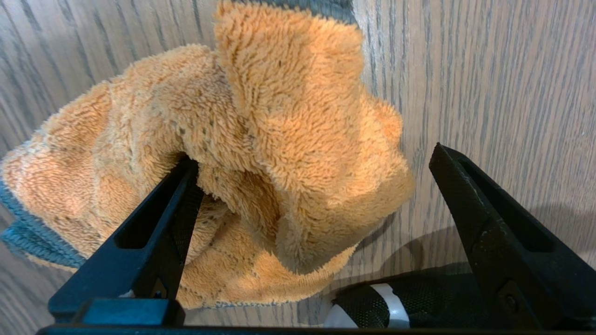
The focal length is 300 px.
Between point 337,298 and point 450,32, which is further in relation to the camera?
point 337,298

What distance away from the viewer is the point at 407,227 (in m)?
0.191

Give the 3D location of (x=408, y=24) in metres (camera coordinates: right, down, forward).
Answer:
(0.055, -0.071, 0.148)

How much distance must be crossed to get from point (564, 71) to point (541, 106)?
2.2cm

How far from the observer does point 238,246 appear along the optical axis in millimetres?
139

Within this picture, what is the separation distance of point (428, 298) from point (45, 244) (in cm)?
19.9

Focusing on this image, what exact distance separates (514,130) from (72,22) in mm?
236

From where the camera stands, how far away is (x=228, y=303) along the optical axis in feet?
0.508

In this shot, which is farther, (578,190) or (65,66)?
(578,190)

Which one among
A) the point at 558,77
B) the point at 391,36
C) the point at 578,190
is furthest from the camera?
the point at 578,190

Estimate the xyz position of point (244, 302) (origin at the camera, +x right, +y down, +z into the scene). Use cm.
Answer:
(-2.8, 7.0, 15.6)

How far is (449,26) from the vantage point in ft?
0.499

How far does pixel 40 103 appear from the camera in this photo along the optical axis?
0.128 metres

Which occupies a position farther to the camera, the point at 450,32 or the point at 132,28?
the point at 450,32

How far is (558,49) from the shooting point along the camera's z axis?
17.0 centimetres

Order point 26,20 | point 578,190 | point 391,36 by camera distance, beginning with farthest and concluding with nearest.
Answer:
point 578,190, point 391,36, point 26,20

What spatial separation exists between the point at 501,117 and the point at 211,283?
0.619 ft

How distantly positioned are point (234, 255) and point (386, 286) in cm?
10.6

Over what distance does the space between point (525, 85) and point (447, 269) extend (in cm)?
12.7

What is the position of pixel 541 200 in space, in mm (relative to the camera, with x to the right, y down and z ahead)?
(168, 23, 202)

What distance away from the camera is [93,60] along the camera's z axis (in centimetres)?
12.6

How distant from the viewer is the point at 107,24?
12.2 centimetres

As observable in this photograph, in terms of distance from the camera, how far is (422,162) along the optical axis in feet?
0.577
